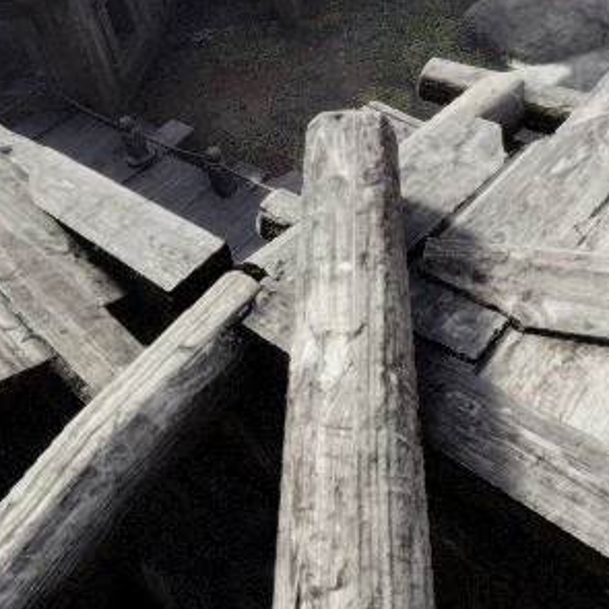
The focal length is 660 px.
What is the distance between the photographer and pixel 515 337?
2.69m

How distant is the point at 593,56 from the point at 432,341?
24.2 ft

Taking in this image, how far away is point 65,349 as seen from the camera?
9.43 ft

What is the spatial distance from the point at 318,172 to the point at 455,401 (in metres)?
1.02

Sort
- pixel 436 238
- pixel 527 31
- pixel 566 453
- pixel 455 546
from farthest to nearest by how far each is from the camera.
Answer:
pixel 527 31 → pixel 436 238 → pixel 455 546 → pixel 566 453

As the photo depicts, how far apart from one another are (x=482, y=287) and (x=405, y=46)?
7.85 meters

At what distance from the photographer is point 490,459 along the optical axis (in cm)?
240

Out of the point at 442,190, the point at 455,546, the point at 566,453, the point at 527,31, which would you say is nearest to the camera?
the point at 566,453

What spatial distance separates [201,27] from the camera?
11.2 meters

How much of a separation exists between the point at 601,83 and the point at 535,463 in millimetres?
2764

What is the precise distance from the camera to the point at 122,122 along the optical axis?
7.91 metres

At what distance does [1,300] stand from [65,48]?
280 inches

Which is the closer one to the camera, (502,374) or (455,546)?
(502,374)

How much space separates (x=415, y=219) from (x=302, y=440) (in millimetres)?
1422

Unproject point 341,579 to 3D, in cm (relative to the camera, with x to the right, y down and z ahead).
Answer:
(7, 67, 185)

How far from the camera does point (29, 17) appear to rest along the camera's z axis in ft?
27.5

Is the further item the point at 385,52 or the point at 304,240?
the point at 385,52

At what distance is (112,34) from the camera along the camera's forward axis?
933 centimetres

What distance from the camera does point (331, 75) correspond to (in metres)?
9.77

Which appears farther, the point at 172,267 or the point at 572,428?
the point at 172,267

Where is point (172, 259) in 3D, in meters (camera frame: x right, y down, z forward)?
(-0.64, -0.22, 3.11)

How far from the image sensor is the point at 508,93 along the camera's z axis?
13.5ft

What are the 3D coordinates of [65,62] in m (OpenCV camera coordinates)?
(-3.52, -3.54, 8.89)
